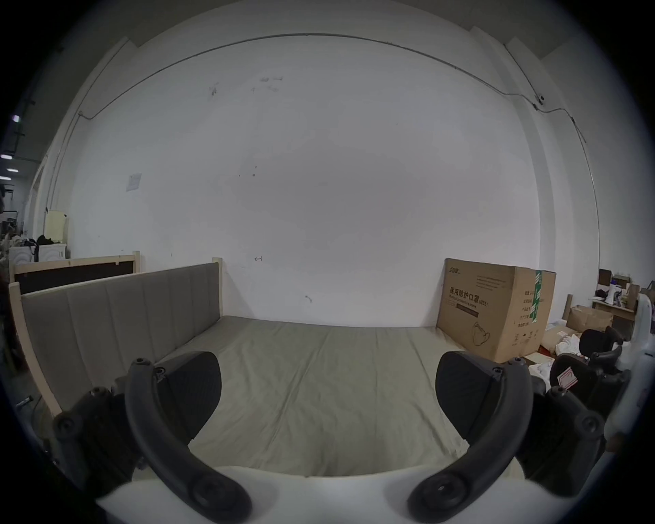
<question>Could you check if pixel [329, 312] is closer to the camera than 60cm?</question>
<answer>no</answer>
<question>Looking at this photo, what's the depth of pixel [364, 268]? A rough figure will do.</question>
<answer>Close to 119cm.</answer>
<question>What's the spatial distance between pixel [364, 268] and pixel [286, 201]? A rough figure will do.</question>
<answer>Roughly 64cm.</answer>
